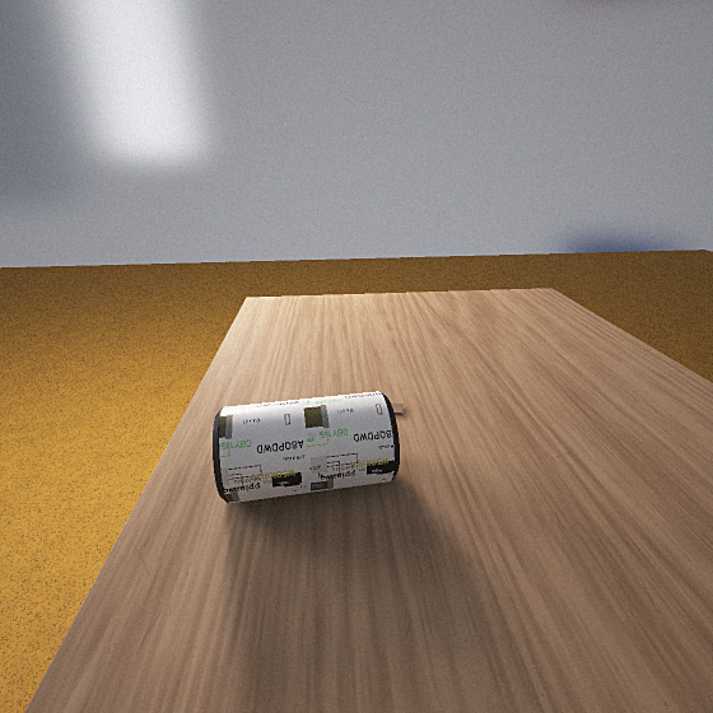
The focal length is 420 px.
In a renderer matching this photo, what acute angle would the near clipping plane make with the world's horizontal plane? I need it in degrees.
64 deg.
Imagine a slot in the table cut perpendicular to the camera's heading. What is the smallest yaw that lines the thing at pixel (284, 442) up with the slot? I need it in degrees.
10 deg.
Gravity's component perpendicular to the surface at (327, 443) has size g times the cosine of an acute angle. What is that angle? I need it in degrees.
55 deg.
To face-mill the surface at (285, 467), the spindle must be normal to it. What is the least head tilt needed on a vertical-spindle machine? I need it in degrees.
76 deg.
